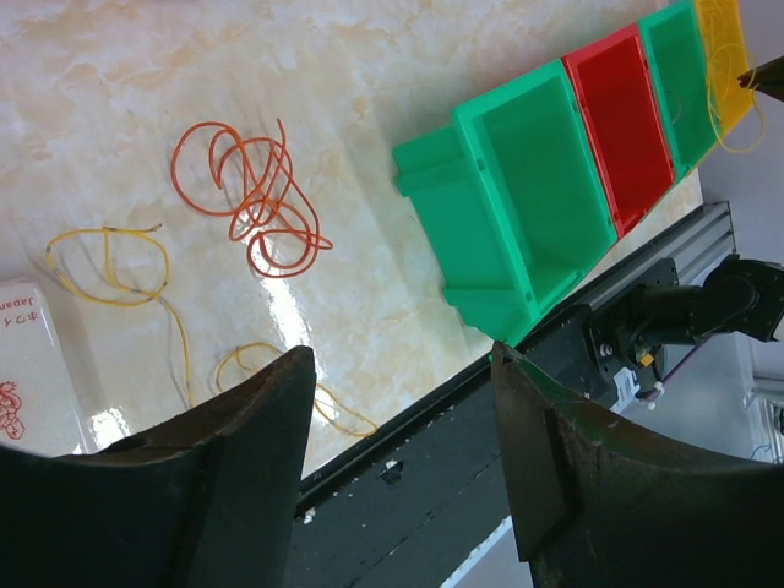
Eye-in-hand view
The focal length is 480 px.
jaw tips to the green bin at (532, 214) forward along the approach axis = 0.229 m
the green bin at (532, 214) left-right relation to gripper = Right
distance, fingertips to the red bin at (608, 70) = 0.386 m
